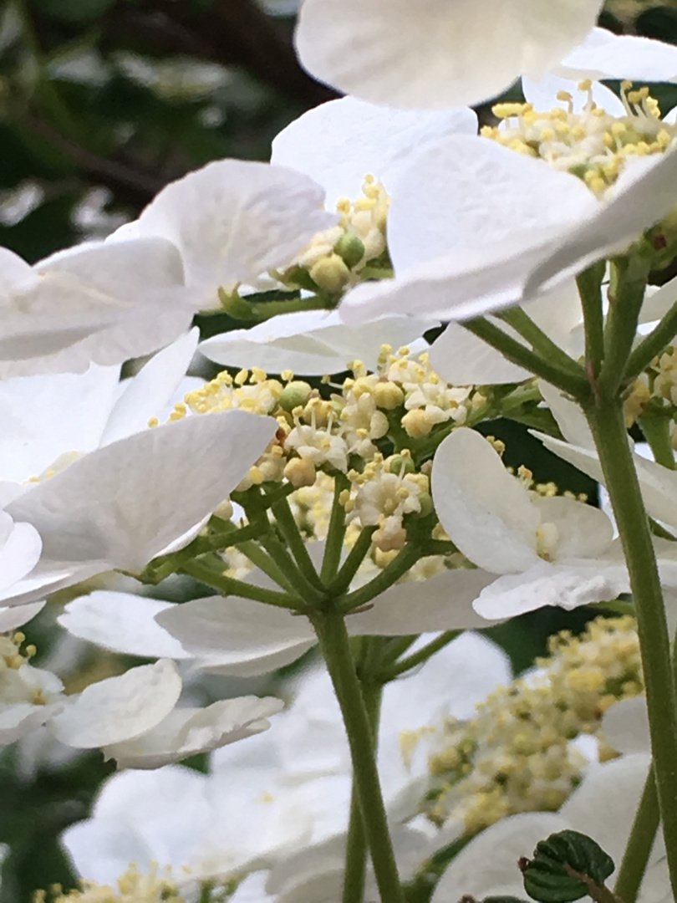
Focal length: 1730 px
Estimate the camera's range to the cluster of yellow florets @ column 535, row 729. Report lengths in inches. About 10.8 in
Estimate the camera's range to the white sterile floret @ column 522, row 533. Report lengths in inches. About 7.9 in
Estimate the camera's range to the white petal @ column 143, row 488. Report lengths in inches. About 7.0 in
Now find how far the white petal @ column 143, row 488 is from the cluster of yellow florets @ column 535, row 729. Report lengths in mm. About 115 mm
